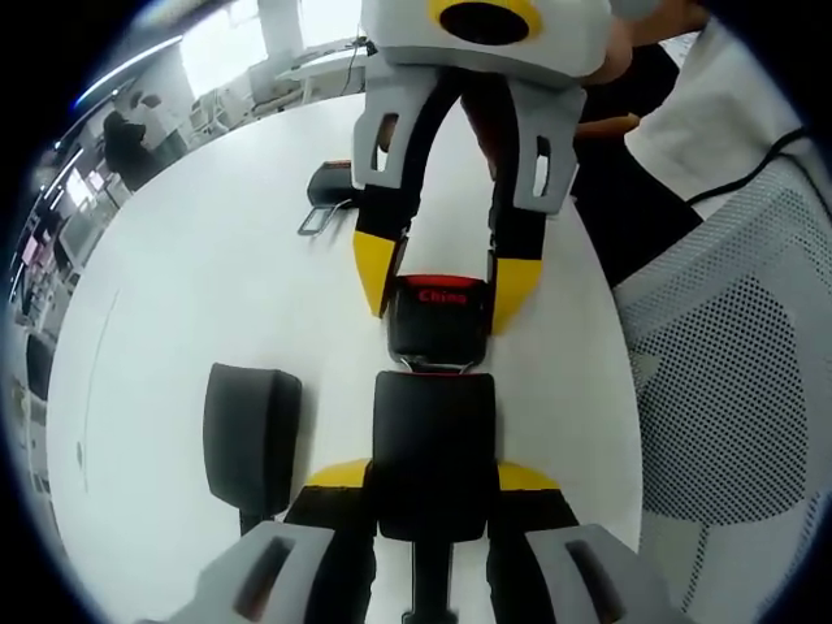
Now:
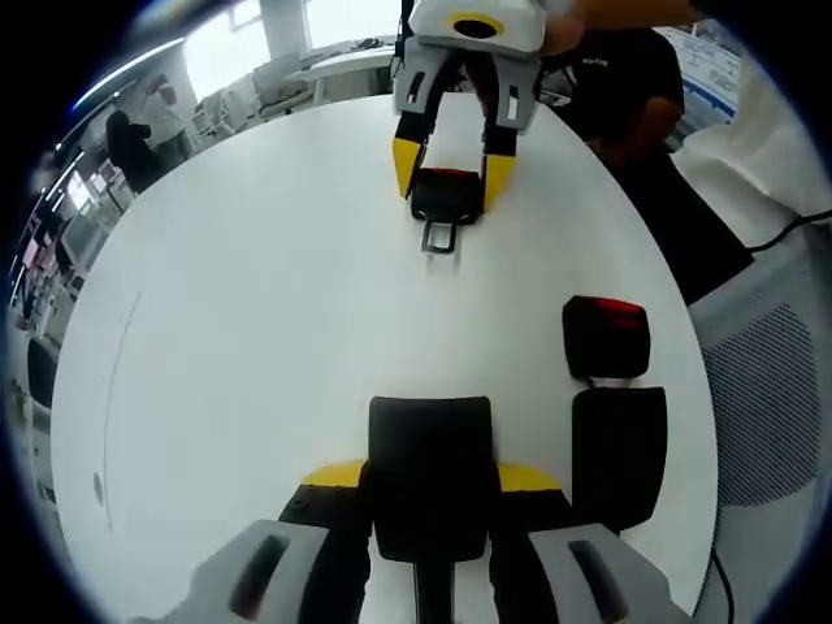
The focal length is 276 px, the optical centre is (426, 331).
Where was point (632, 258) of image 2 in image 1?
hidden
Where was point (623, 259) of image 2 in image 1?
hidden
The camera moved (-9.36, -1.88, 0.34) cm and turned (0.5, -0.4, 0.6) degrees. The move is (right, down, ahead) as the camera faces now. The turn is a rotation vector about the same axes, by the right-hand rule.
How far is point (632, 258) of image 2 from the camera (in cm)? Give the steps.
In image 1: hidden, so can't triangulate
Depth ≈ 18.7 cm
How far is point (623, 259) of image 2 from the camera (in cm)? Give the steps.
In image 1: hidden, so can't triangulate
Depth ≈ 18.5 cm
